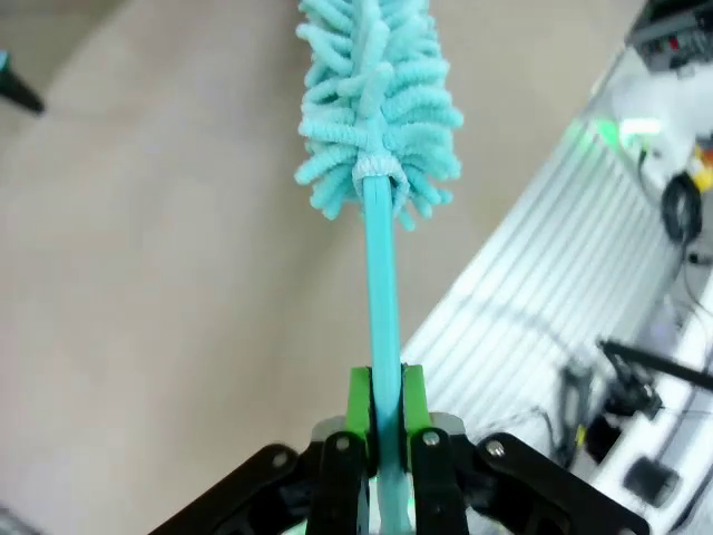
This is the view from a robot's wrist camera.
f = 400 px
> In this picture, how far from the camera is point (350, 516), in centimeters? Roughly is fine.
8
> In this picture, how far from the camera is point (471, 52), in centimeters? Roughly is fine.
35
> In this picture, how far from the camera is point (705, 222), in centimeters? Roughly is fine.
66
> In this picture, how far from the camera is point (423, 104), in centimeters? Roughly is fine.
14
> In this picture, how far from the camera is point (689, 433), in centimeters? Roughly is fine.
63
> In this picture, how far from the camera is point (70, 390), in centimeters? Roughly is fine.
29
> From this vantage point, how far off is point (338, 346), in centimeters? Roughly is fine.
35
